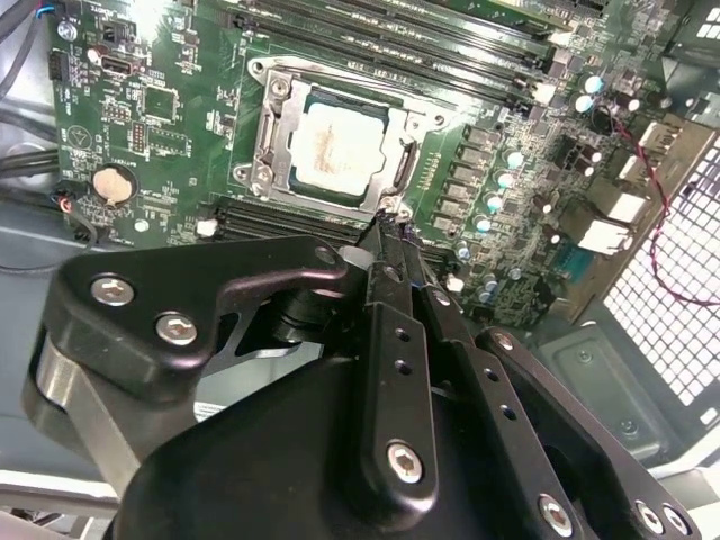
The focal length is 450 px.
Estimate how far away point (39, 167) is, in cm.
24.7
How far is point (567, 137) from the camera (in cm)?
23.4
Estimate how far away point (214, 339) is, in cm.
7.2
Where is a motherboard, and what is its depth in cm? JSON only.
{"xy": [218, 118], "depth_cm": 22.7}
